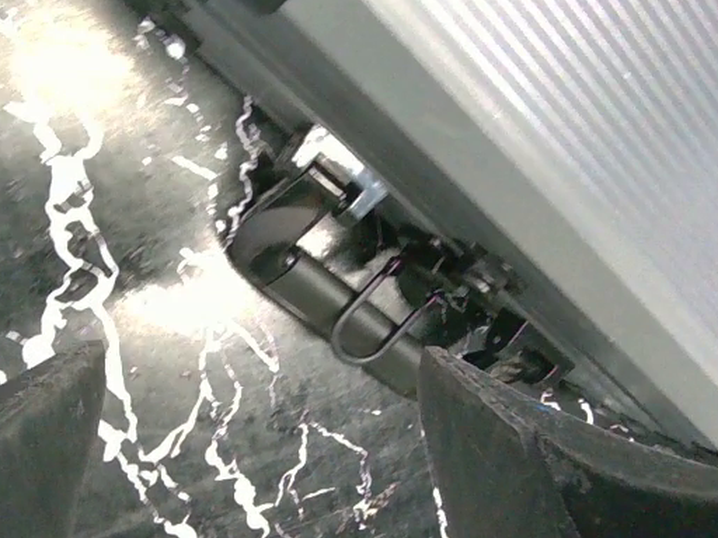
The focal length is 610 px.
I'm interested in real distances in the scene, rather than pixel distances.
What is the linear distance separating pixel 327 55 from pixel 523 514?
0.363 feet

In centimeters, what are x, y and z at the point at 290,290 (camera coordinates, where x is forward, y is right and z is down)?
(24.1, -2.8, 0.9)

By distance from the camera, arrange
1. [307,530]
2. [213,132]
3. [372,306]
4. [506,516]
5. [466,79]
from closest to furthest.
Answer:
[506,516]
[466,79]
[213,132]
[372,306]
[307,530]

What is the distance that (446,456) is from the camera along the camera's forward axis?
0.13m

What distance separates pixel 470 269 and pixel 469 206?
0.136ft

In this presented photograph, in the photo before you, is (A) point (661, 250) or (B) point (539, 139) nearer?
(B) point (539, 139)

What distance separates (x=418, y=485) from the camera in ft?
1.04

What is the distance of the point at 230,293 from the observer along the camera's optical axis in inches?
9.83

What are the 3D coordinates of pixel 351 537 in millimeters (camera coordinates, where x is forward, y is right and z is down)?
(305, -4, 136)

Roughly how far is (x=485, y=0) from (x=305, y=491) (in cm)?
22.3

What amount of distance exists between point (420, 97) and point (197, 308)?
0.434 feet

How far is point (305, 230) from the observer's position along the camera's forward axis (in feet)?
0.72

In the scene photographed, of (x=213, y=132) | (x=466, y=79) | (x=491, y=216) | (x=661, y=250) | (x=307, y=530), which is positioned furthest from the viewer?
(x=307, y=530)

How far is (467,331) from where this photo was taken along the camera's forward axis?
308 millimetres

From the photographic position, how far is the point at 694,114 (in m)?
0.20

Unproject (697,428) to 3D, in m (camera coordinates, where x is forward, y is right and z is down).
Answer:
(0.249, 0.127, 0.061)

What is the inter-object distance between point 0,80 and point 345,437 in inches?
8.29

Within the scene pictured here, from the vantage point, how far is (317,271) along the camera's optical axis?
0.24 meters

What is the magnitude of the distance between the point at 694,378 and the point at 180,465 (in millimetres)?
201

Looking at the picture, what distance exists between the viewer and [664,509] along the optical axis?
0.06m

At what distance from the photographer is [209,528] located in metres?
0.27

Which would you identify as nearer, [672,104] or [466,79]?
[466,79]

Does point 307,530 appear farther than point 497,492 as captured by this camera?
Yes
